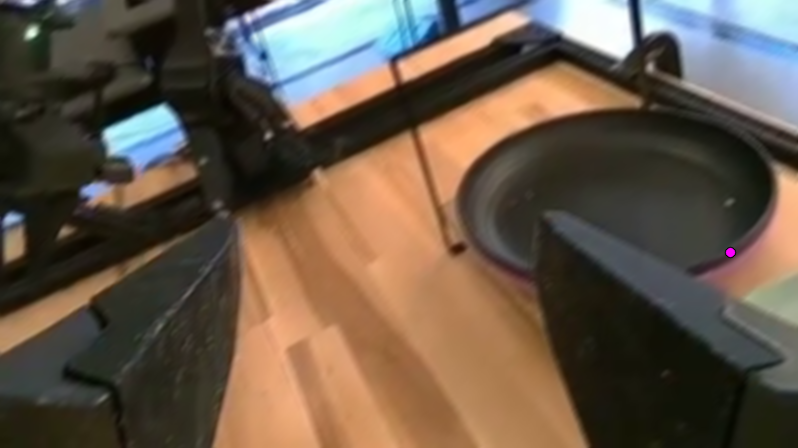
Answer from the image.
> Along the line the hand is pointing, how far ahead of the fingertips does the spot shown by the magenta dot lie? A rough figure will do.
Around 23 cm to go.
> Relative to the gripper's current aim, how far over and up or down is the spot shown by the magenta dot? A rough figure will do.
That's 21 cm to the right and 14 cm down.
